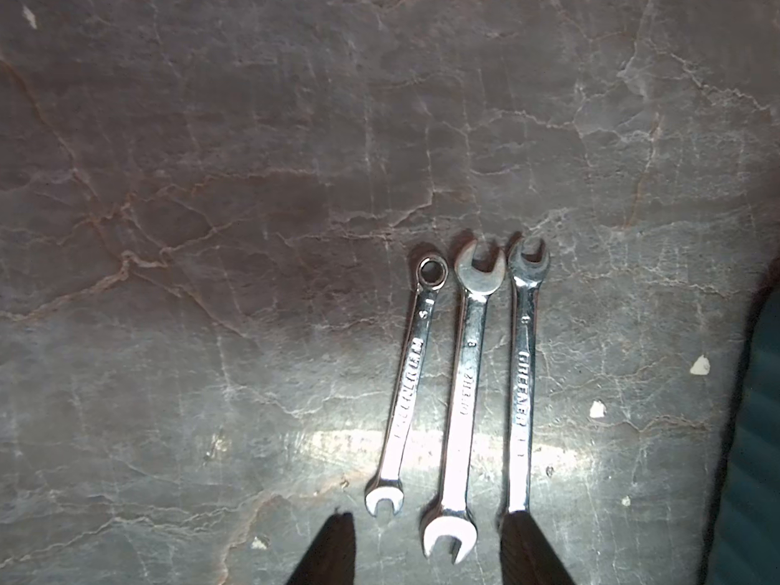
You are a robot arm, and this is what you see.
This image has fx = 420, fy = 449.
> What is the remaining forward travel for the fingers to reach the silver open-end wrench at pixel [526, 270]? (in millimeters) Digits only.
83
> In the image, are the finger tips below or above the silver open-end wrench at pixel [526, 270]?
below
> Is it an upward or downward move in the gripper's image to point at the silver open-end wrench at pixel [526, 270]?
up
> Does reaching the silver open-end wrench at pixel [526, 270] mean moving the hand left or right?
right
